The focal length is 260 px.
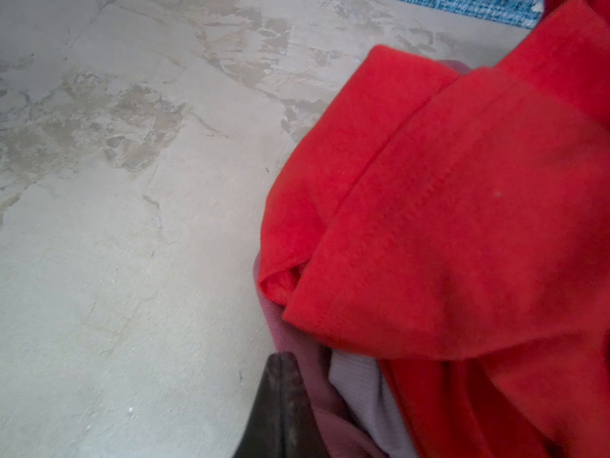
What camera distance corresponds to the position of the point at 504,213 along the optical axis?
0.260 feet

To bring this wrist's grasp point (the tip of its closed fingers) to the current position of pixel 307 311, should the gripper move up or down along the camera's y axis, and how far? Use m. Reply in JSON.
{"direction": "up", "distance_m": 0.019}

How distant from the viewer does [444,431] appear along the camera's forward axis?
0.110 metres

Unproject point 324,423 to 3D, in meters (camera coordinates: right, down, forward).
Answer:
(0.008, 0.080, 0.116)

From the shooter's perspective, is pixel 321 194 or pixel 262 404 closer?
pixel 262 404

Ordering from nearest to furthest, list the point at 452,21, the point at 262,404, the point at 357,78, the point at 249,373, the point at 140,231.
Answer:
the point at 262,404
the point at 357,78
the point at 249,373
the point at 140,231
the point at 452,21

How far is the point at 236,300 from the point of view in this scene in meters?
0.172

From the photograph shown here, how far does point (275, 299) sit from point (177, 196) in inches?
4.99

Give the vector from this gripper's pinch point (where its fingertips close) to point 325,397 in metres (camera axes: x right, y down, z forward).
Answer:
(0.020, 0.027, 0.033)

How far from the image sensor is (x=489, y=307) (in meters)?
0.081

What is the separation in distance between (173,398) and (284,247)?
117 millimetres

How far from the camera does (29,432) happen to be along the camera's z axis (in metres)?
0.135

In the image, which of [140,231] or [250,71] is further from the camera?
[250,71]

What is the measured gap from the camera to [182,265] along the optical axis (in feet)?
0.581

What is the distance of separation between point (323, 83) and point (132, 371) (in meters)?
0.269

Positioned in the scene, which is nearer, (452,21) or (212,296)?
(212,296)

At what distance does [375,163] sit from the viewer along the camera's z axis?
0.281 feet

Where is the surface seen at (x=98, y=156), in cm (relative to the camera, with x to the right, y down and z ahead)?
(-17.8, -5.8, 20.4)

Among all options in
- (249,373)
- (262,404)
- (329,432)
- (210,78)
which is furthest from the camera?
(210,78)

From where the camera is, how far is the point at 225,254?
183mm

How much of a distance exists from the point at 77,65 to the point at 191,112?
5.53 inches

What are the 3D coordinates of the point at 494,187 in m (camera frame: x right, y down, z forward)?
(0.054, -0.011, 0.079)

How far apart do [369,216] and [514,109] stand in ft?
0.178

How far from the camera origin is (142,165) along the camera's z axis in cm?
20.4

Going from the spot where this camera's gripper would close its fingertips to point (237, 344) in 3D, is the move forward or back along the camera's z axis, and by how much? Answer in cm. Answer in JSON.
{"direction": "forward", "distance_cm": 6.8}

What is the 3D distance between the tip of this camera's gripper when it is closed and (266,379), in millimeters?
16

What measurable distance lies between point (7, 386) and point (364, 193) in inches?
9.17
